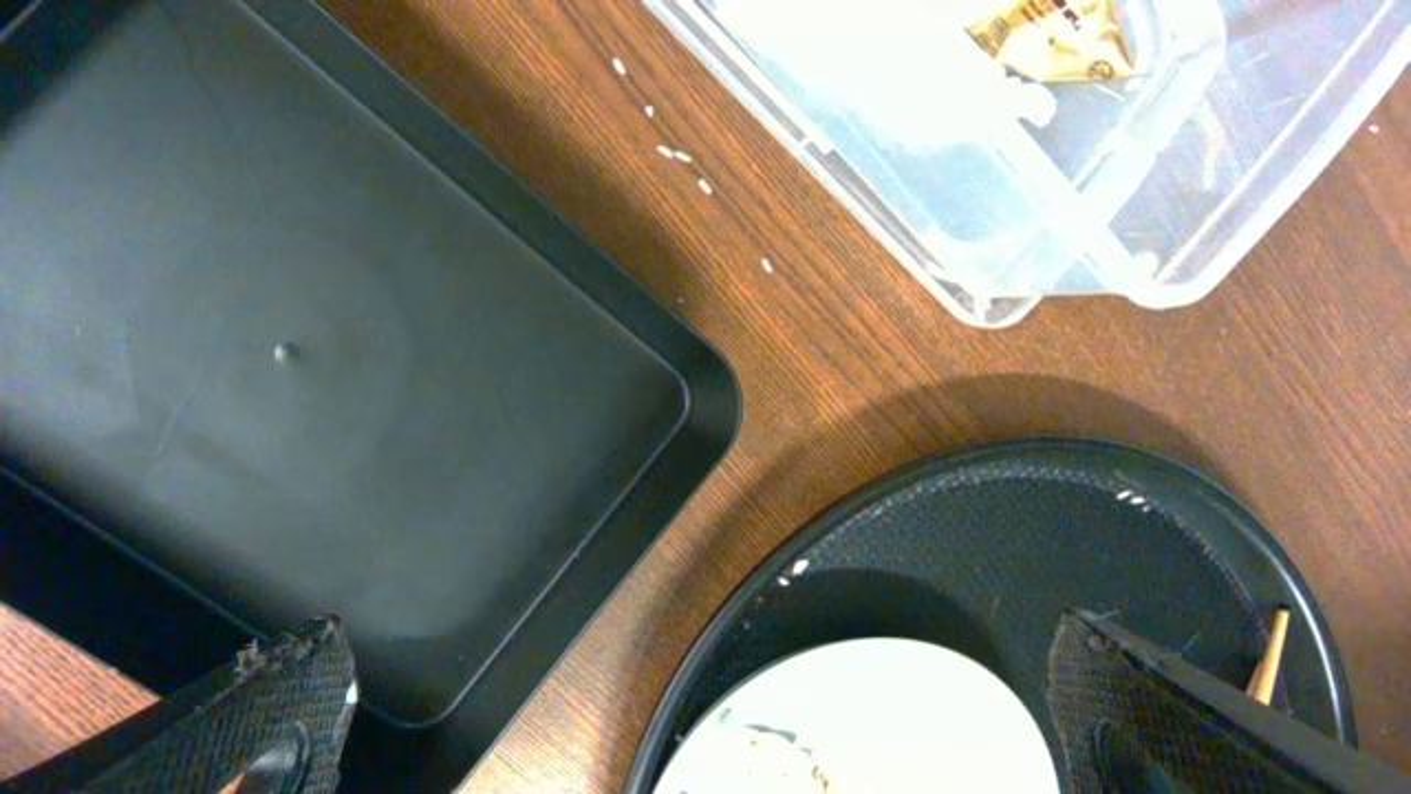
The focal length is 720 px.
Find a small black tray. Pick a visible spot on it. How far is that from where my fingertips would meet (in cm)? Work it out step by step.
Where the fingertips would meet: at (701, 651), depth ≈ 9.5 cm
Small black tray: at (364, 415), depth ≈ 25.3 cm
Ahead = object depth - fingertip depth = 25.3 - 9.5 = 15.8 cm
Right of the fingertips ≈ -12.1 cm
Down from the fingertips ≈ -2.8 cm
Total distance = √(ahead² + right² + down²) = √(15.8² + (-12.1)² + (-2.8)²) = 20.1 cm
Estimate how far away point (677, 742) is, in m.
0.27
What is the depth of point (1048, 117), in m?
0.29
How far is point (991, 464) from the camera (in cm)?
30.6
